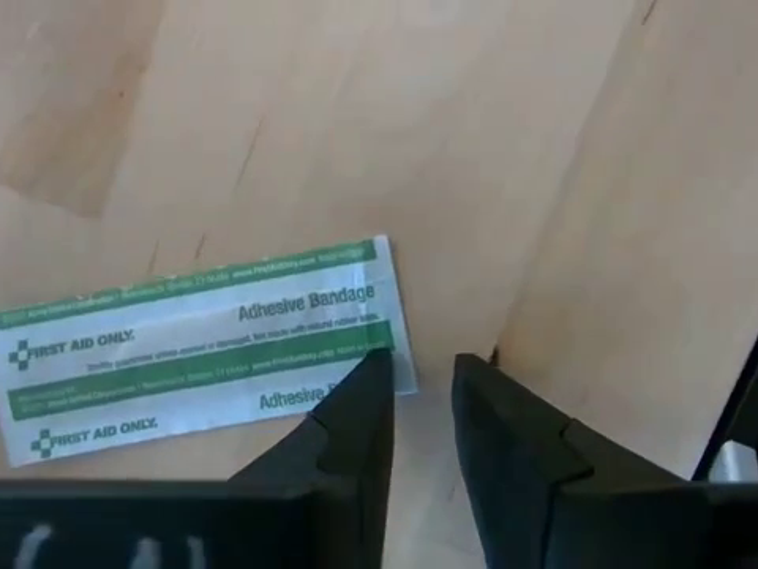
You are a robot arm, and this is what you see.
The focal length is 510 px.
the green-printed strip near (x=332, y=346) L/R:
left
viewer distance to the green-printed strip near (x=332, y=346):
4 in
